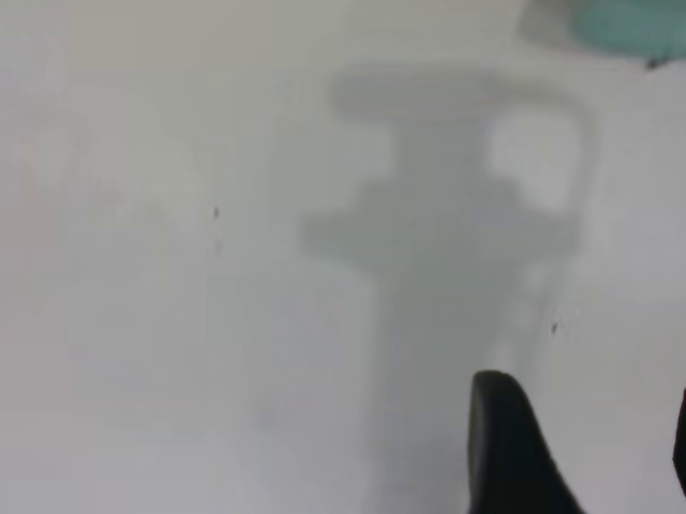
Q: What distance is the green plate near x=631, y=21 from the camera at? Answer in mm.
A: 352 millimeters
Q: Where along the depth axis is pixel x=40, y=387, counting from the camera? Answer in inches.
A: 18.4 inches
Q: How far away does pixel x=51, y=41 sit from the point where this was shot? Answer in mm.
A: 421 millimeters
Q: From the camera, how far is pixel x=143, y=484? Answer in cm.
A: 46.6 centimeters
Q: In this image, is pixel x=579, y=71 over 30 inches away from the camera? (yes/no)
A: no
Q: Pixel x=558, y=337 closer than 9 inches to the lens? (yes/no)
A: no
